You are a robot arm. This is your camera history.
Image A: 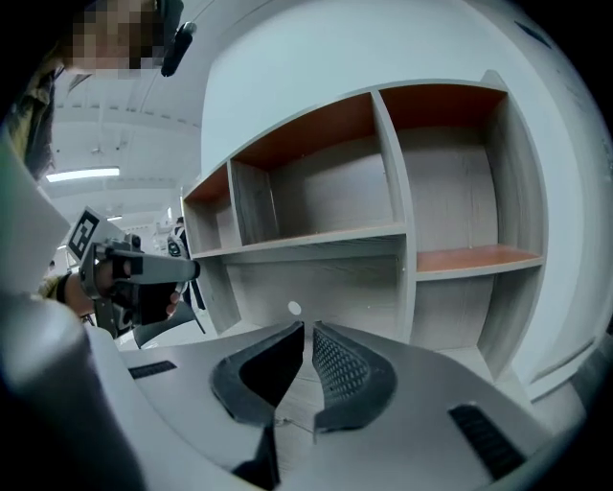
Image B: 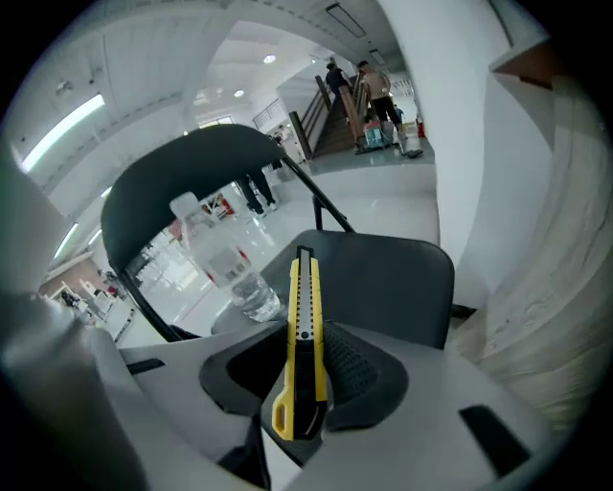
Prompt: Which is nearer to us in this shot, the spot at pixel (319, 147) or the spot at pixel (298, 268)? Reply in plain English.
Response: Of the spot at pixel (319, 147) and the spot at pixel (298, 268), the camera is closer to the spot at pixel (298, 268).

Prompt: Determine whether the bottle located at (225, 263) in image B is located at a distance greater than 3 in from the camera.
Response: Yes.

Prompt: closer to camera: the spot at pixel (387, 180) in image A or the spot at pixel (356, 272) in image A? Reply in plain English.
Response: In the depth comparison of the spot at pixel (387, 180) in image A and the spot at pixel (356, 272) in image A, the closer one is the spot at pixel (387, 180) in image A.

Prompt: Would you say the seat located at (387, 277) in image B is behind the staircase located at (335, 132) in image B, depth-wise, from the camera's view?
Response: No.

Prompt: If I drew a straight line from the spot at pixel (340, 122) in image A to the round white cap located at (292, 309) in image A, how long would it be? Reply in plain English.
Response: The real-world distance between the spot at pixel (340, 122) in image A and the round white cap located at (292, 309) in image A is approximately 19.9 in.

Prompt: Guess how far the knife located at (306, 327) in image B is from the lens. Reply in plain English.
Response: The depth of the knife located at (306, 327) in image B is 4.0 in.

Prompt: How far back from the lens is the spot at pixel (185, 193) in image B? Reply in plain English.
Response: The camera sees the spot at pixel (185, 193) in image B at a depth of 9.3 in.

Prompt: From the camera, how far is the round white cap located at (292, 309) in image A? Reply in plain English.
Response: Relative to the camera, the round white cap located at (292, 309) in image A sits at a depth of 17.8 in.

